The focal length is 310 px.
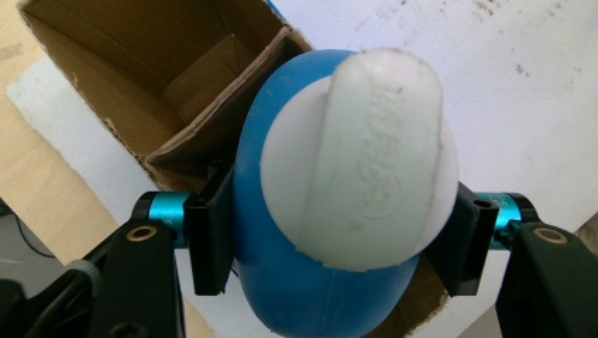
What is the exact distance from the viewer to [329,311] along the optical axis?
0.278 ft

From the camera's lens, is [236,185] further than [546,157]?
No

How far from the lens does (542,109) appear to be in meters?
0.31

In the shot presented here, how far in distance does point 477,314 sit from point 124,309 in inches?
14.20

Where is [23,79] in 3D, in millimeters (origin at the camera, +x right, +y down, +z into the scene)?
(-281, -91, 310)

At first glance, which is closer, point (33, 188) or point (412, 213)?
point (412, 213)

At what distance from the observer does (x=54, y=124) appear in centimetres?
31.2

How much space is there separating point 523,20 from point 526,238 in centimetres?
34.5

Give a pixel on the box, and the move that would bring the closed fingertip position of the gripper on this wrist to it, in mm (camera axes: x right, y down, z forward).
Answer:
(161, 78), offset (-140, -94, 176)

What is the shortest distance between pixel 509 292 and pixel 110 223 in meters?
0.36

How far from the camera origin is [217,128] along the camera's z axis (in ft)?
0.58

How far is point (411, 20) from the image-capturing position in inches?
12.25

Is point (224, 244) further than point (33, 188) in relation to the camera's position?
No

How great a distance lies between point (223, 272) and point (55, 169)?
0.34m

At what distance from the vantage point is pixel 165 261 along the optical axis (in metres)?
0.06

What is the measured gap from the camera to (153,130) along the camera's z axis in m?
0.20

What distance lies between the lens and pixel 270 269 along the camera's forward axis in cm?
8.4

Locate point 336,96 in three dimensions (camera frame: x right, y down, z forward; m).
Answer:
(0.007, -0.015, 0.061)
